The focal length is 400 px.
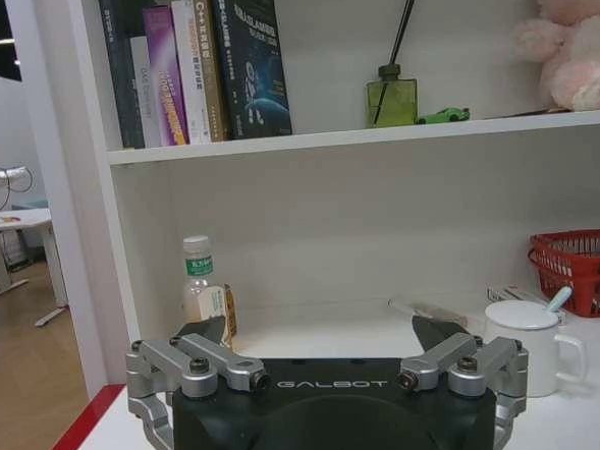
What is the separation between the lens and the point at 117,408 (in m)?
0.52

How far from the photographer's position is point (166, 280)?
0.75 meters

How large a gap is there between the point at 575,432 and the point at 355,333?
344 mm

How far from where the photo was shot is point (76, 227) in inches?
32.83

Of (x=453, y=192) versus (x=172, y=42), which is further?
(x=453, y=192)

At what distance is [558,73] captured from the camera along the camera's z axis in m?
0.63

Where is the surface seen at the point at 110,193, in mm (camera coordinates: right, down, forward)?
(-261, -43, 552)

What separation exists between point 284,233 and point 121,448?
0.47m

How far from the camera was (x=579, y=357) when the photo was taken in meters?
0.47

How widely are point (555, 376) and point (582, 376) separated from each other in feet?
0.09

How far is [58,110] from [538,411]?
94.1 centimetres

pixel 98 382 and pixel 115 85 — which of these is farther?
pixel 98 382

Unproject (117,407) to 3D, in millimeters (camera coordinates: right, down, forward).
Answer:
(-238, 239, 516)

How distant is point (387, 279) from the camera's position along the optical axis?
84.4cm

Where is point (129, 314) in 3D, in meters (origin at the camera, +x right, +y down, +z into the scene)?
(-0.234, 0.123, 0.548)

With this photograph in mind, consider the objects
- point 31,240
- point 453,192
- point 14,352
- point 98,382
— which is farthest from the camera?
point 31,240

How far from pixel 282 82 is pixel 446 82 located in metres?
0.31

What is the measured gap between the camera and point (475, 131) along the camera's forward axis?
53.4 centimetres

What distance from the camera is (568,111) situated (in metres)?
0.62

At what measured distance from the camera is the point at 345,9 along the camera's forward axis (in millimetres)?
747

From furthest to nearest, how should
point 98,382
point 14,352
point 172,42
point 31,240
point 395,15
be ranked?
1. point 31,240
2. point 14,352
3. point 98,382
4. point 395,15
5. point 172,42

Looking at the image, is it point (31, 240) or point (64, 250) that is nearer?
point (64, 250)

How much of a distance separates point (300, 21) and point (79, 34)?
1.334 ft
